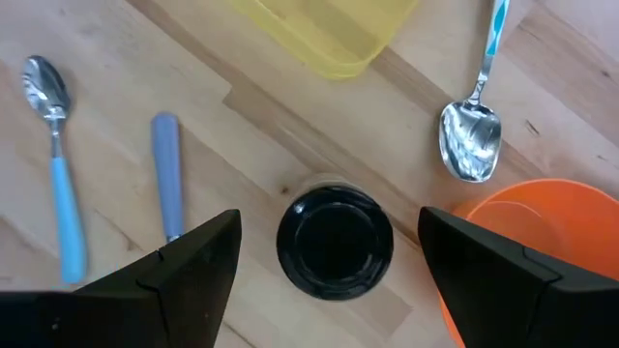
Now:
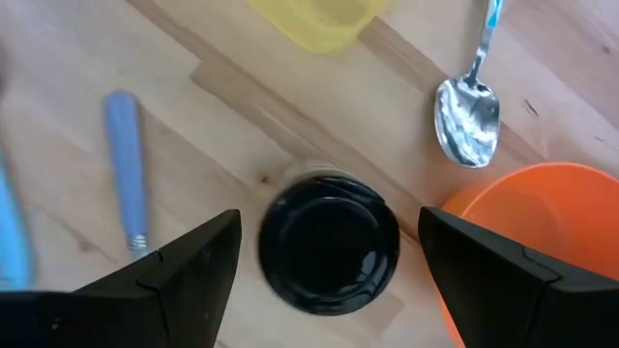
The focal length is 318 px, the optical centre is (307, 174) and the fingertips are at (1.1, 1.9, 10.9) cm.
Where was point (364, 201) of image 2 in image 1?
[363, 207]
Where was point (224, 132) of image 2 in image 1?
[251, 148]
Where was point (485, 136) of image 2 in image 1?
[484, 154]
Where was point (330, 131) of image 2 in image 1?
[343, 149]
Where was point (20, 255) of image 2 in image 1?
[78, 254]
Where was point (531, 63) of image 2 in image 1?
[531, 87]
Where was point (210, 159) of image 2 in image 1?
[238, 171]
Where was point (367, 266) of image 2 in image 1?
[366, 262]
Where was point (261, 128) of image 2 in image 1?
[284, 145]
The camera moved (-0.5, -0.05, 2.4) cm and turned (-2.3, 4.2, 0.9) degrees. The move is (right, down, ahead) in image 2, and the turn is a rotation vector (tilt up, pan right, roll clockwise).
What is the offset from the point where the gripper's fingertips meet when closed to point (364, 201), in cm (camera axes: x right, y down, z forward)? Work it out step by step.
Match in image 1: (363, 207)
Lens distortion: small
Corrected for the turn = (363, 207) rotated by (2.3, -4.2, -0.9) degrees = (339, 193)
Disparity in x = 339 − 364 = -25 px
Pixels from centre = 339 − 307 = 32 px
Depth = (focal length × move right − pixels from centre × move ahead) ÷ disparity = (318 × (-0.5) − 32 × 2.4) ÷ (-25) = (-159 − 76.8) ÷ (-25) = -235.8 ÷ (-25) = 9.4 cm
Right of the camera = (x − centre x) × depth ÷ focal length = (364 − 307) × 9.4 ÷ 318 = 1.7 cm
Down from the camera = (y − centre y) × depth ÷ focal length = (201 − 174) × 9.4 ÷ 318 = 0.8 cm
From the fingertips = (right, down, depth) − fingertips = (1.7, 0.8, 9.4) − (1.1, 1.9, 10.9) = (0.6, -1.1, -1.5) cm
Is that point where the fingertips would close? maybe
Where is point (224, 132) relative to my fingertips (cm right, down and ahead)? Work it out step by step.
Match in image 1: (251, 148)
Lens distortion: small
Corrected for the turn = (251, 148) rotated by (2.3, -4.2, -0.9) degrees = (226, 136)
Disparity in y = 136 − 132 = 4 px, too small to triangulate
Estimated depth ≈ 19.3 cm
Right of the camera = (x − centre x) × depth ÷ focal length = (224 − 307) × 19.3 ÷ 318 = -5.0 cm
Down from the camera = (y − centre y) × depth ÷ focal length = (132 − 174) × 19.3 ÷ 318 = -2.5 cm
From the fingertips = (right, down, depth) − fingertips = (-5.0, -2.5, 19.3) − (1.1, 1.9, 10.9) = (-6.1, -4.4, 8.4) cm
Is that point where the fingertips would close? no
